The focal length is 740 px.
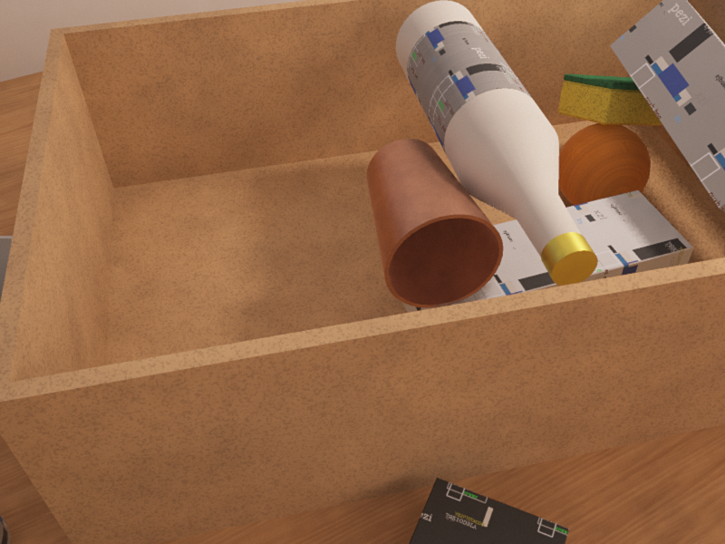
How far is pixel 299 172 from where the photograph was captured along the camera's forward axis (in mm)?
760

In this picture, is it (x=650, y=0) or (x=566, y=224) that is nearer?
(x=566, y=224)

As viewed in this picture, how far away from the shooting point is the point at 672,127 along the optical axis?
0.572 meters

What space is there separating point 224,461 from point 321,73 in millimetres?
409

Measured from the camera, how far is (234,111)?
716 mm

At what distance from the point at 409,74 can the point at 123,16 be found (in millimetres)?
483

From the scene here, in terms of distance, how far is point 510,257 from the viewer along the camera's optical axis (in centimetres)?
57.1

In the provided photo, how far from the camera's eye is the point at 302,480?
1.538ft

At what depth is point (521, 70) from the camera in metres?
0.754

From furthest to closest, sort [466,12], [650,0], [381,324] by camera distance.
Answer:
[650,0]
[466,12]
[381,324]

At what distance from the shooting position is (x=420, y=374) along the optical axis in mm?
417

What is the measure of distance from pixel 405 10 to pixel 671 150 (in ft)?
1.052

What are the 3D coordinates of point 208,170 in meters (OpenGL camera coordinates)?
(-0.158, 0.105, -0.757)

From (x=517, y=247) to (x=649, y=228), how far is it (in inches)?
4.37

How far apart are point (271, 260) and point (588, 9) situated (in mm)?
395

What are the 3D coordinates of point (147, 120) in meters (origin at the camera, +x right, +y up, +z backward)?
(-0.205, 0.145, -0.703)

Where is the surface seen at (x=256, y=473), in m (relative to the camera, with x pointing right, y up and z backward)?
(-0.065, -0.124, -0.452)

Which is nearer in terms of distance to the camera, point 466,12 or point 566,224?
point 566,224

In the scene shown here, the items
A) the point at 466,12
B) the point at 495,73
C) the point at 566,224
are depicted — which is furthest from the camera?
the point at 466,12

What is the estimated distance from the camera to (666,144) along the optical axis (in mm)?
783

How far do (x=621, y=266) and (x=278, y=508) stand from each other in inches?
12.15

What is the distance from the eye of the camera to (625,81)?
2.195ft
